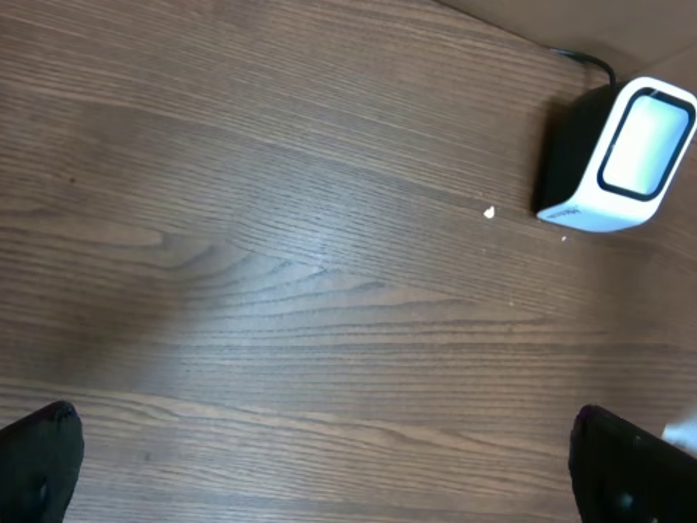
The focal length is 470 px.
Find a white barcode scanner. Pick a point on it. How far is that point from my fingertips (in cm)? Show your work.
Where the fingertips would meet: pixel (315, 430), depth ≈ 9.5 cm
White barcode scanner: pixel (623, 137), depth ≈ 38.2 cm
Ahead = object depth − fingertip depth = 38.2 − 9.5 = 28.7 cm
Right of the fingertips ≈ 24.9 cm
Down from the fingertips ≈ -13.7 cm
Straight-line distance = √(ahead² + right² + down²) = √(28.7² + 24.9² + (-13.7)²) = 40.4 cm
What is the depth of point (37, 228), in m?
0.334
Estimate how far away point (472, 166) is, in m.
0.432
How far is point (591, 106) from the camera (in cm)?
40.2
